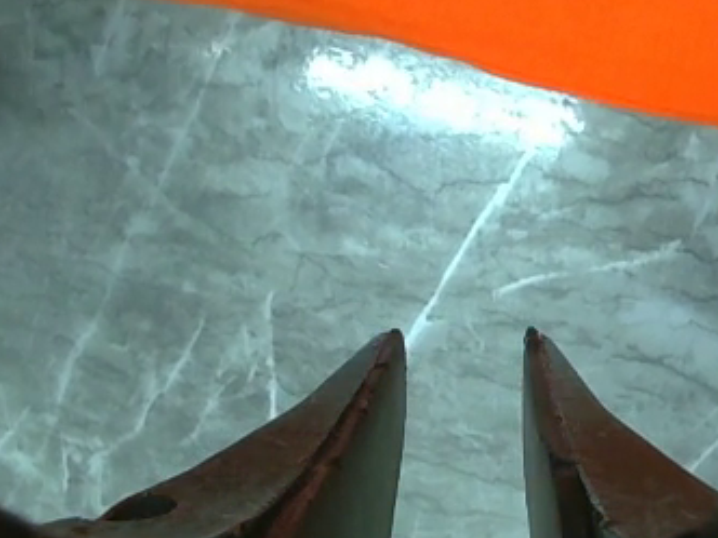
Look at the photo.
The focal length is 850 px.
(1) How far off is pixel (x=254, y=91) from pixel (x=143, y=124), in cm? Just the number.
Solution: 3.7
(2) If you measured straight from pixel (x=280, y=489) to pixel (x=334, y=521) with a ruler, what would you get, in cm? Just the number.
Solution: 0.9
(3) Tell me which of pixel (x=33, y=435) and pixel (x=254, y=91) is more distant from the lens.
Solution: pixel (x=33, y=435)
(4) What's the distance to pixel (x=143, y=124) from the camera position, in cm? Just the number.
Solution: 23.1
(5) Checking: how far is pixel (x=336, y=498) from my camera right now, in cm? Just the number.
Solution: 9.1
